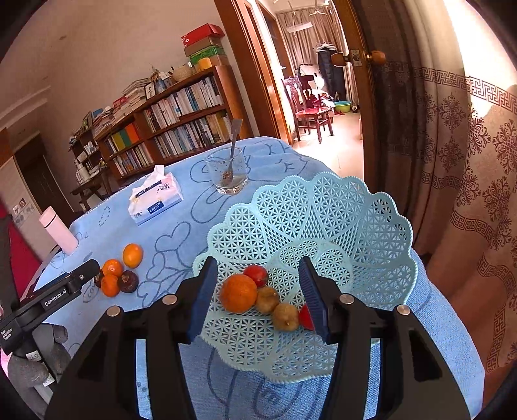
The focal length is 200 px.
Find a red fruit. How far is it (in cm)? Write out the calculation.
Pixel: (257, 273)
Edges: (248, 265), (266, 283)
Apparent span = sqrt((266 - 248)^2 + (283 - 265)^2) = 25 px
Actual span ≈ 2.7 cm
Distance from the camera = focal length * actual span / apparent span = 200 * 2.7 / 25 = 21.6 cm
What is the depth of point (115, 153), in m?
1.644
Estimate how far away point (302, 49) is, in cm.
348.5
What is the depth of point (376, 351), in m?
0.113
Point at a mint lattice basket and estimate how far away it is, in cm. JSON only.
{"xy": [356, 239], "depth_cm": 19.3}
